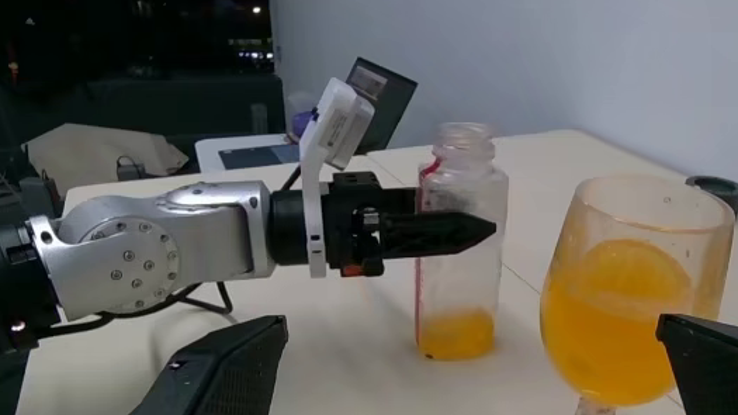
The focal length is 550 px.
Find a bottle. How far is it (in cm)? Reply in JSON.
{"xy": [460, 263], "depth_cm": 36.6}
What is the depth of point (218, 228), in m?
0.321
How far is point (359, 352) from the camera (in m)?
0.412
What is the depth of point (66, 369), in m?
0.386
